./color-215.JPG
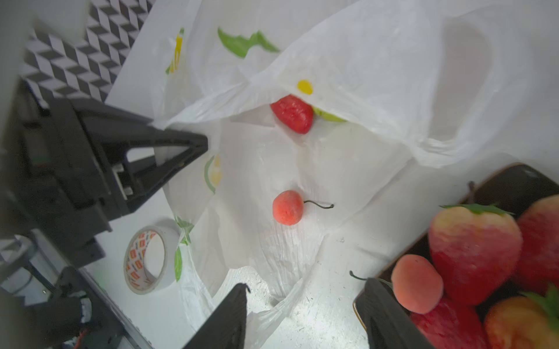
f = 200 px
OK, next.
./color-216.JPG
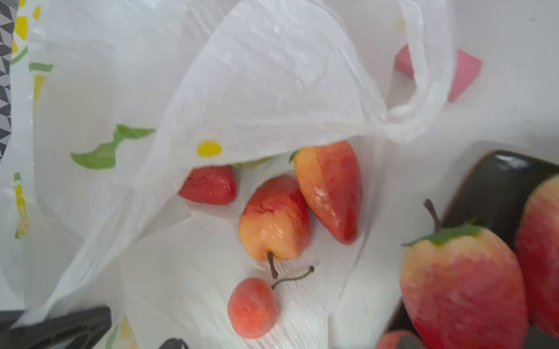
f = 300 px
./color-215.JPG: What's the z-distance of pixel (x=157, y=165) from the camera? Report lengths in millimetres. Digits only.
167
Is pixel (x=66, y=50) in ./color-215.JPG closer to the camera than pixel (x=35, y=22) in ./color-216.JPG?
no
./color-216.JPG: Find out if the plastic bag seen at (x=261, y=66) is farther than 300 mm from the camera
no
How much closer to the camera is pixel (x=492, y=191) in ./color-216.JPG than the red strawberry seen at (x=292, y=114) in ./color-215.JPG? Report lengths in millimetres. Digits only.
52
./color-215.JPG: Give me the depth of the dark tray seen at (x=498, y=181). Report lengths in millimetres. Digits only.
180
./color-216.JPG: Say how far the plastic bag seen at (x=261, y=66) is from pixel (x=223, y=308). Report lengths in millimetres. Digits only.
193
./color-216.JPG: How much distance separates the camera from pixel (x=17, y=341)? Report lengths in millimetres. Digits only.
133
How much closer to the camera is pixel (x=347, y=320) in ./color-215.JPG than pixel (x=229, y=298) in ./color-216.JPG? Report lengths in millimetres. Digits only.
46
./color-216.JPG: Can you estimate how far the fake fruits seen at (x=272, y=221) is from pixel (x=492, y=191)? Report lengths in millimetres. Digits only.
140
